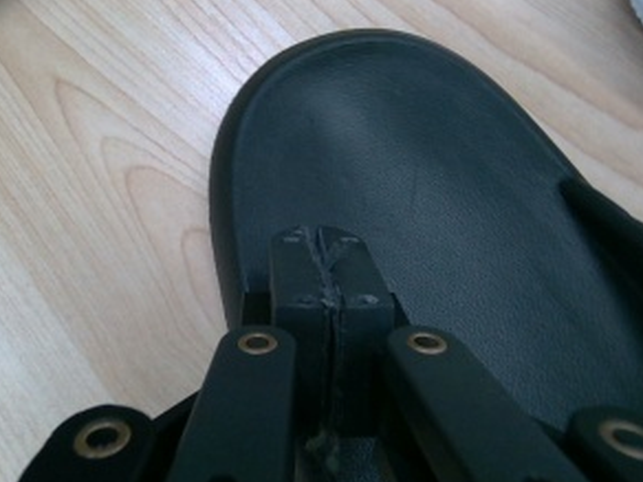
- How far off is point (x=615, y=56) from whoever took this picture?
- I'd say 15.4 cm.
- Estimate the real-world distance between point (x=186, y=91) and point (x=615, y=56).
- 13.4 cm or so.
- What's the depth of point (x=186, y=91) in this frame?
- It's about 15.6 cm away.
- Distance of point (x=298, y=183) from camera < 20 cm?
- Yes
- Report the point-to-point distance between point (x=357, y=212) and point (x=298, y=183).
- Looks like 1.8 cm.
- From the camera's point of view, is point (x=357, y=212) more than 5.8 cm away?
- Yes
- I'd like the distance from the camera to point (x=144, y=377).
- About 13.2 cm.
